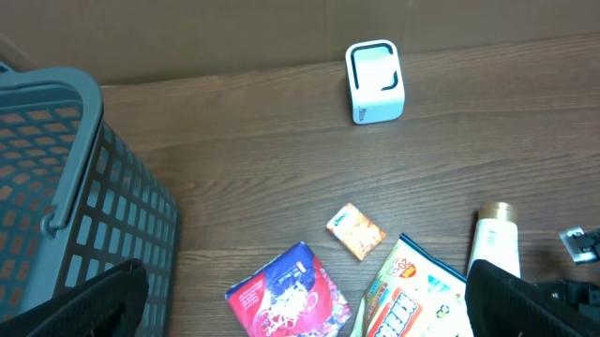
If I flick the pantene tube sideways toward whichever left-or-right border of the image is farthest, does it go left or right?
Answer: left
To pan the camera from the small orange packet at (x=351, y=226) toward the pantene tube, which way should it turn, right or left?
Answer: right
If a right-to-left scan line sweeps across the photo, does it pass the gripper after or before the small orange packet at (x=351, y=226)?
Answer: after
